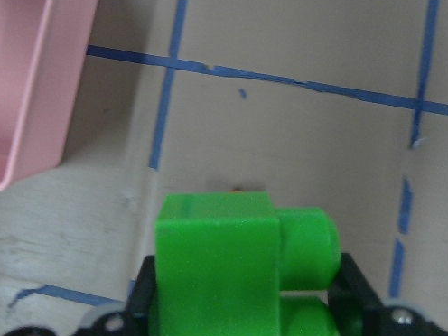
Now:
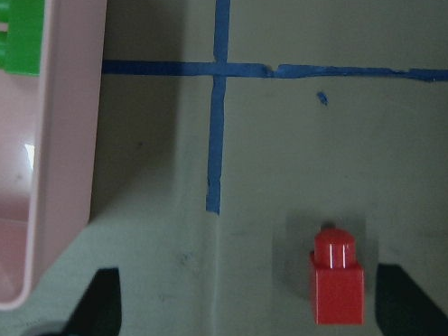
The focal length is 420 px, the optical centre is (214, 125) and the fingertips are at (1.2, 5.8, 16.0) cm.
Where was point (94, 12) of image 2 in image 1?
[84, 8]
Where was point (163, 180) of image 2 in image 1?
[119, 140]
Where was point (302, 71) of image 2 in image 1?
[230, 72]
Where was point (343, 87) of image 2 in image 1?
[258, 87]
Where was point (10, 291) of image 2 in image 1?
out of view
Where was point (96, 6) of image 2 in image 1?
[86, 5]
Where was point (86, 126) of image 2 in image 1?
[67, 88]
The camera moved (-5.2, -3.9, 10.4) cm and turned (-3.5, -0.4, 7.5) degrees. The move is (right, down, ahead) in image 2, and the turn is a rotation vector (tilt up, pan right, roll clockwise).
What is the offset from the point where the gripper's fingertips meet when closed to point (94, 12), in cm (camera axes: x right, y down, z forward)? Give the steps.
Same point in image 1: (84, 8)
Lens distortion: small
With the camera's turn undone = (84, 8) rotated by (3.5, 0.4, -7.5) degrees = (69, -2)
Shift in x = 69 − 94 = -25 px
Pixels from centre = 69 − 214 = -145 px
Depth = (focal length × move right − pixels from centre × move ahead) ÷ shift = (420 × (-5.2) − (-145) × 10.4) ÷ (-25) = (-2184 − (-1508)) ÷ (-25) = -676 ÷ (-25) = 27.0 cm
Right of the camera = (x − centre x) × depth ÷ focal length = (94 − 214) × 27.0 ÷ 420 = -7.7 cm
Down from the camera = (y − centre y) × depth ÷ focal length = (12 − 125) × 27.0 ÷ 420 = -7.3 cm
Offset = (right, down, depth) − fingertips = (-7.7, -7.3, 27.0) − (1.2, 5.8, 16.0) = (-8.9, -13.1, 11.0) cm
If I closed now, would that point be between the fingertips? no
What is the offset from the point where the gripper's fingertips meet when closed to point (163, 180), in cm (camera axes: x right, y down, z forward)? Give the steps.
Same point in image 1: (119, 140)
Lens distortion: small
With the camera's turn undone = (119, 140) rotated by (3.5, 0.4, -7.5) degrees = (123, 126)
Shift in y = 126 − 180 = -54 px
Pixels from centre = 126 − 125 = 1 px
Depth = (focal length × move down − pixels from centre × move ahead) ÷ shift = (420 × (-3.9) − 1 × 10.4) ÷ (-54) = (-1638 − 10.4) ÷ (-54) = -1648.4 ÷ (-54) = 30.5 cm
Right of the camera = (x − centre x) × depth ÷ focal length = (163 − 214) × 30.5 ÷ 420 = -3.7 cm
Down from the camera = (y − centre y) × depth ÷ focal length = (180 − 125) × 30.5 ÷ 420 = 4.0 cm
Offset = (right, down, depth) − fingertips = (-3.7, 4.0, 30.5) − (1.2, 5.8, 16.0) = (-4.9, -1.8, 14.5) cm
If I closed now, would that point be between the fingertips? no
